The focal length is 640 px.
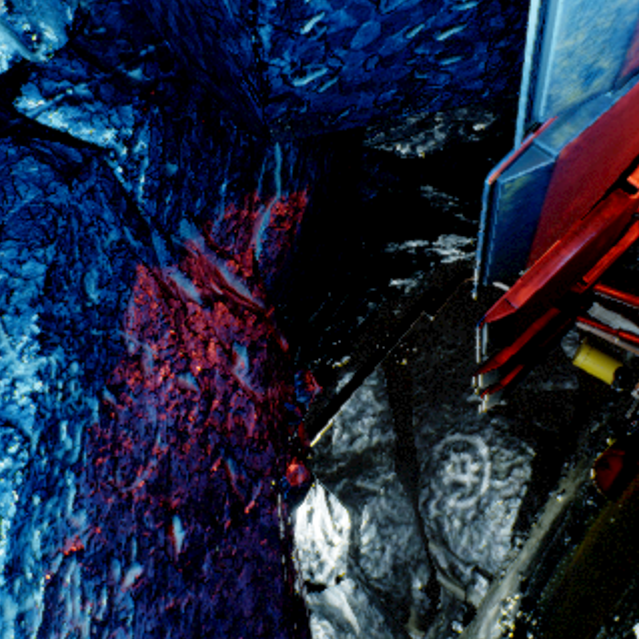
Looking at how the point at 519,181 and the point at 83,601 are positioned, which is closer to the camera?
the point at 83,601

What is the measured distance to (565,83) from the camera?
7.45 ft

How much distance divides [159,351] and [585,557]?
957 centimetres

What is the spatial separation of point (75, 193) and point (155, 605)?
1.43 m

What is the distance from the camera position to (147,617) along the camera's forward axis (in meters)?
2.22

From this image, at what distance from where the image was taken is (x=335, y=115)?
2243 millimetres

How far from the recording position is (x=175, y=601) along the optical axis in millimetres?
2340

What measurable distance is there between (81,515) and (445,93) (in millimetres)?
1900

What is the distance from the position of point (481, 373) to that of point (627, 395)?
21.2 feet

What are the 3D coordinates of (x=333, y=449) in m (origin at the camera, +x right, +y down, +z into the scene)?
(0.35, 3.42, 18.22)

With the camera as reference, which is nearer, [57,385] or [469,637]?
[57,385]

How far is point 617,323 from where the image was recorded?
45.1 feet

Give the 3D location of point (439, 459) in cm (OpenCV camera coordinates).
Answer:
(317, 359, 1787)

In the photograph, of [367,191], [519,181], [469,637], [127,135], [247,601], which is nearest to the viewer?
[127,135]

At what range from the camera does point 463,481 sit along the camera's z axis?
17.3 m

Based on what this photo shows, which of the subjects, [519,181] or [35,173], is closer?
[35,173]

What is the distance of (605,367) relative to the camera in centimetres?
1642

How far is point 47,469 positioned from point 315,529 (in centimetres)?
1057

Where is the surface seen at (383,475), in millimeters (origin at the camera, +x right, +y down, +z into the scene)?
(1635, 3925, 17480)

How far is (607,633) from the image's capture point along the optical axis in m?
7.04

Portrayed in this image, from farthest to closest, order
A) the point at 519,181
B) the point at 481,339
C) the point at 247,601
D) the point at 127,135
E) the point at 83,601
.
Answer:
the point at 481,339 > the point at 519,181 > the point at 247,601 > the point at 127,135 > the point at 83,601

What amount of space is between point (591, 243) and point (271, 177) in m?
4.20

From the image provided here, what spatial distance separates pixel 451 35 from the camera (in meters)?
1.98
